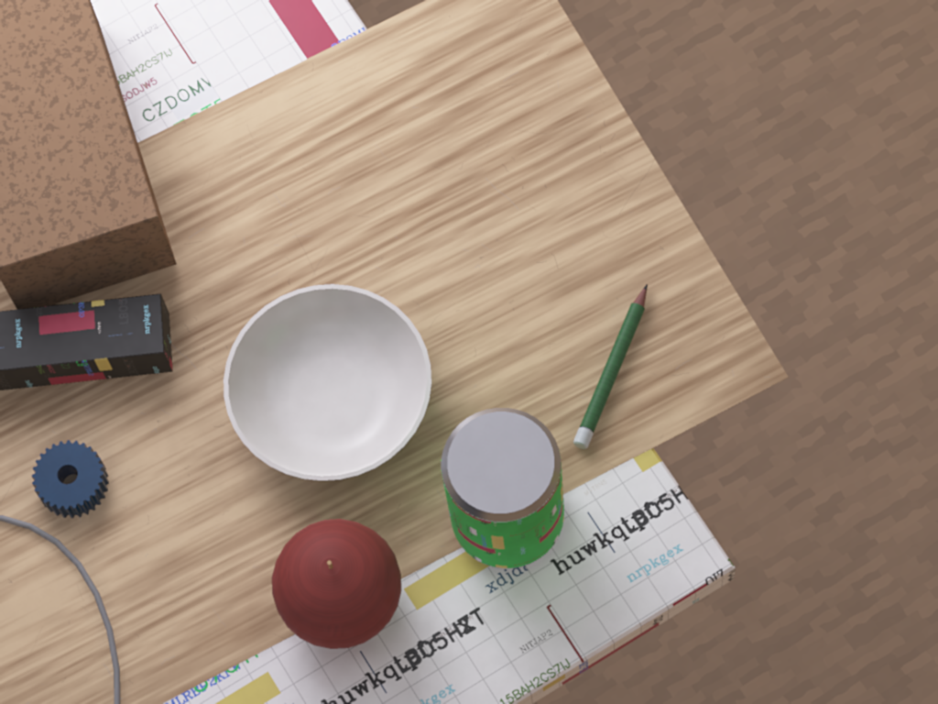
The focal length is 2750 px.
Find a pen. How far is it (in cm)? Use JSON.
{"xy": [610, 371], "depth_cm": 181.1}
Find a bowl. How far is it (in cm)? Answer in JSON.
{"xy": [327, 382], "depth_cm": 182.5}
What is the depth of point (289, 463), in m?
1.790
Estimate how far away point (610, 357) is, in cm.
181.6
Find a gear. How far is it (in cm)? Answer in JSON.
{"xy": [75, 491], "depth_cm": 178.9}
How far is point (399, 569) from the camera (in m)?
1.736
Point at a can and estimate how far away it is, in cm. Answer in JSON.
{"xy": [504, 487], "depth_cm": 168.1}
